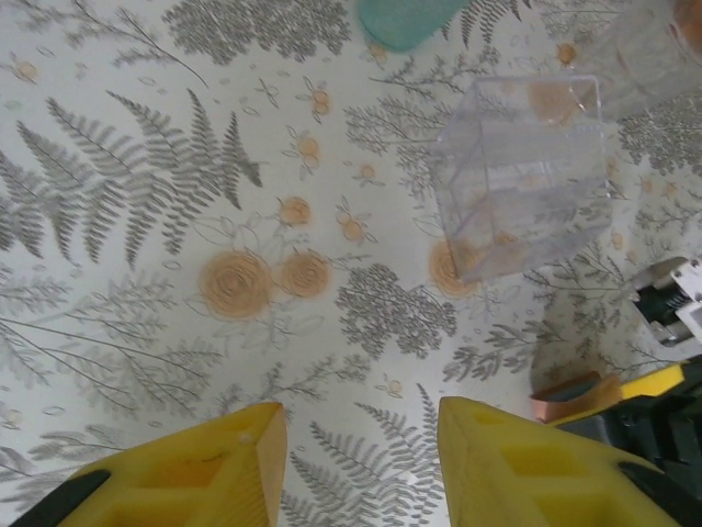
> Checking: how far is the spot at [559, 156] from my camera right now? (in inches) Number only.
12.9
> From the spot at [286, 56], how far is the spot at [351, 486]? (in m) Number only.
0.273
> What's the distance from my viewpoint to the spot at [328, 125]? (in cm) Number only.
28.3
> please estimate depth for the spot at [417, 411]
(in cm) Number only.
27.2
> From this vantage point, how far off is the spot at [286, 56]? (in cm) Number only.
28.0
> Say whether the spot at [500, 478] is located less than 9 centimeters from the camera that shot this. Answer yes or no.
yes
